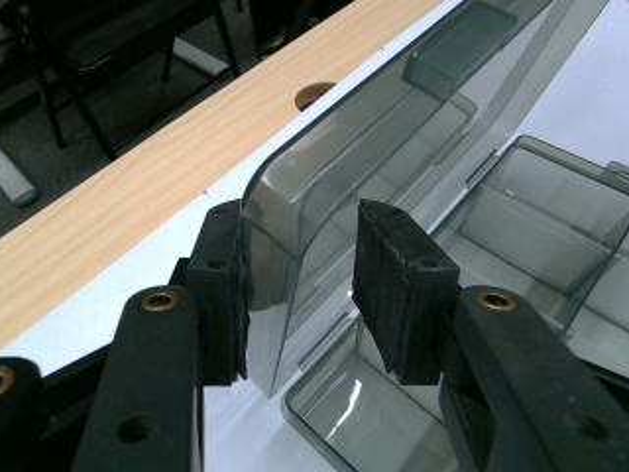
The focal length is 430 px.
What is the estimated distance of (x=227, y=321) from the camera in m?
0.076

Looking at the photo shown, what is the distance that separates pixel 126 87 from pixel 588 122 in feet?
4.778

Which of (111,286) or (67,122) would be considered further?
(67,122)

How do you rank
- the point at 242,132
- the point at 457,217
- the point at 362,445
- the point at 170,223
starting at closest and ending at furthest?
the point at 362,445 → the point at 457,217 → the point at 170,223 → the point at 242,132

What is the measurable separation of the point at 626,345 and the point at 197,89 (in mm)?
1418

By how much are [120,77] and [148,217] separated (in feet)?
4.614

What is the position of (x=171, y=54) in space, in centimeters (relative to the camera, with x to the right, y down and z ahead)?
(-47.5, -60.6, 137.0)

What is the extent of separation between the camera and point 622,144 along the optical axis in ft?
0.984

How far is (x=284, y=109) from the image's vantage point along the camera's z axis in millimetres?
361

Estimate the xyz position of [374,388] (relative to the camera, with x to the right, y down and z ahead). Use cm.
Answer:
(2.8, 7.2, 20.3)

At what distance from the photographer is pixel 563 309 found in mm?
226

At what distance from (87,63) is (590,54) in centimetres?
83.5

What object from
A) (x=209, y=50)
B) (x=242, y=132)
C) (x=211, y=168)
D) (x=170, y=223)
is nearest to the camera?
(x=170, y=223)

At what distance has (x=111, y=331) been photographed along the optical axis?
0.220 metres

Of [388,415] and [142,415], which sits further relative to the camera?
[388,415]

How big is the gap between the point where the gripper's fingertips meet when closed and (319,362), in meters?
0.077

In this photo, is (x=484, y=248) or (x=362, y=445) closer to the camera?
(x=362, y=445)

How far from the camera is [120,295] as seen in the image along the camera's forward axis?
0.233 m

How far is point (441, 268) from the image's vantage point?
0.240ft

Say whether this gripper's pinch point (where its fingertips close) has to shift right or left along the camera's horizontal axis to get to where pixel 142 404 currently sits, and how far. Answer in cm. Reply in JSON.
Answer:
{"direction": "left", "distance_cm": 2.0}

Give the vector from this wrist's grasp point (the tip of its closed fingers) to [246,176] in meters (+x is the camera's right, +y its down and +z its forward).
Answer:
(-0.046, -0.047, 0.172)

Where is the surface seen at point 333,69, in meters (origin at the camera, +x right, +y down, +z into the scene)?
(0.016, -0.153, 0.393)

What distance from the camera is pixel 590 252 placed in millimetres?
205

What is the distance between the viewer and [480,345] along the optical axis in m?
0.063

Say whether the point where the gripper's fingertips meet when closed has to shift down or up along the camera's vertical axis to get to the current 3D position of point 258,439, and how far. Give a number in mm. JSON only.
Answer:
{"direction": "down", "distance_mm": 86}

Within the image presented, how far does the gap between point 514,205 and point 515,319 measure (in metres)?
0.166

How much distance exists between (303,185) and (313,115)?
0.807 feet
